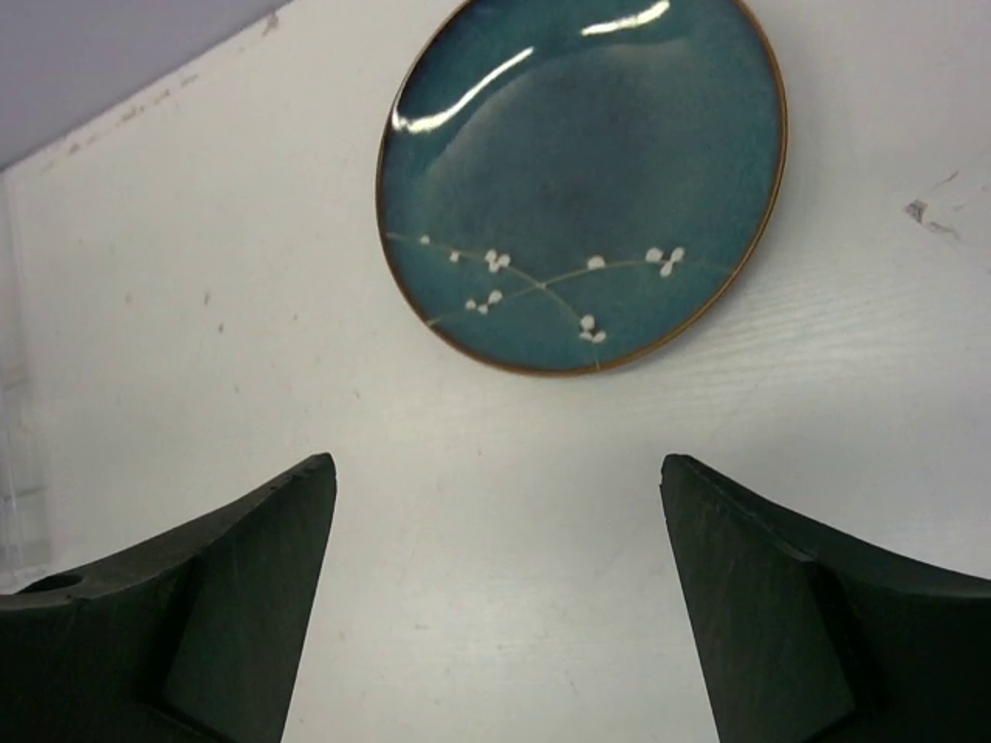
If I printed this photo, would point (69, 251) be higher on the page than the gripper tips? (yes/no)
yes
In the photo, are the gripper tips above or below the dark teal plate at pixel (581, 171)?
below
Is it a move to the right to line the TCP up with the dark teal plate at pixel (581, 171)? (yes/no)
yes
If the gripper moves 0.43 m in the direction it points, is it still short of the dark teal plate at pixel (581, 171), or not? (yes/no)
no
